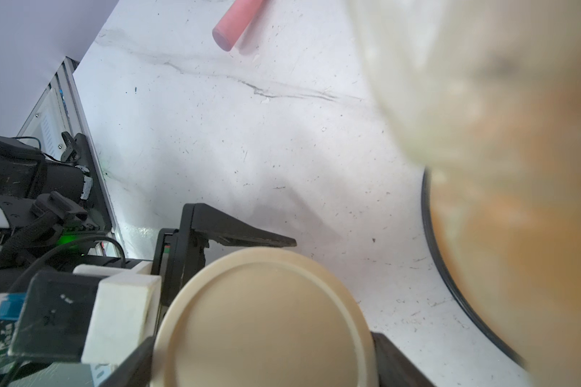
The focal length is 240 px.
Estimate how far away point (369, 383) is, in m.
0.08
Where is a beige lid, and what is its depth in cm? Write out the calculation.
Position in the image: (264, 360)
Edge pixels: (156, 340), (371, 340)
Apparent span = 371 - 156 = 215 px
Real span ≈ 7.6 cm
Depth = focal length × real span / apparent span = 240 × 7.6 / 215 = 8.5 cm
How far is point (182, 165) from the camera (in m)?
0.31
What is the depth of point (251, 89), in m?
0.27
